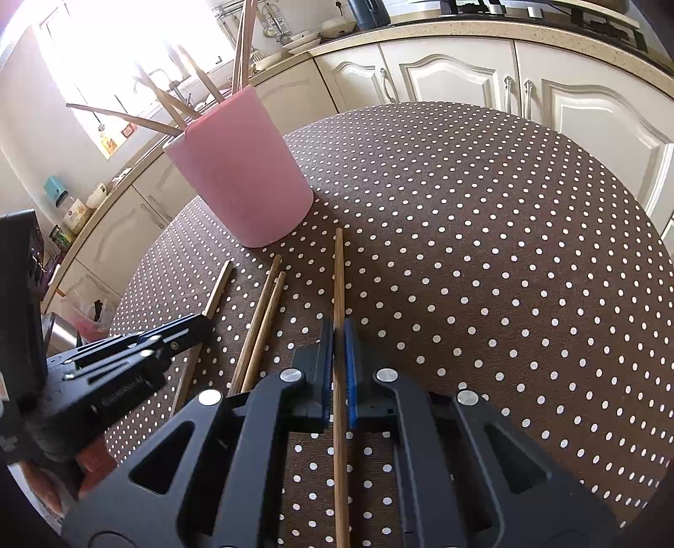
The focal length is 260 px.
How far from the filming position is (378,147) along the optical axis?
23.6 centimetres

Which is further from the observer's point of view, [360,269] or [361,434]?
[360,269]

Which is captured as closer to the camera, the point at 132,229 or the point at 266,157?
the point at 266,157

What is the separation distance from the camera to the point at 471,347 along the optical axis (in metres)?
0.103

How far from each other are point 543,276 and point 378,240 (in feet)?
0.337

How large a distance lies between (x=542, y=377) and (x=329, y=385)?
3.67 inches

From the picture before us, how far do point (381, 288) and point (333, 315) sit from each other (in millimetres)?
30

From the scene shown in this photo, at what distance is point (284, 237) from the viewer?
202 millimetres

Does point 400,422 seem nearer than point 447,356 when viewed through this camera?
Yes

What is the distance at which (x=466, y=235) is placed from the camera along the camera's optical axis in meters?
0.140

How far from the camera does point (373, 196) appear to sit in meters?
0.192

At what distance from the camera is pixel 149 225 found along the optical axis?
82.7 cm

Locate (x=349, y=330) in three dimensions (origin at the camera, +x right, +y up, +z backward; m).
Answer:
(0.005, -0.031, -0.109)

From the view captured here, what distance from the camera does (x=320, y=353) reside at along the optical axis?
9.4cm

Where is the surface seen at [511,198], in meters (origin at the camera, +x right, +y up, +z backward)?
(0.114, 0.040, -0.141)

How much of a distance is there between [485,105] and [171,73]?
158.0 cm

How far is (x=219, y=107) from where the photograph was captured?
128mm

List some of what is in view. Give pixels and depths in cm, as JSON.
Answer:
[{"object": "pink holder", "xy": [240, 177], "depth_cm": 16.1}, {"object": "darker brown chopstick", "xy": [338, 274], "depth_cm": 15.3}]
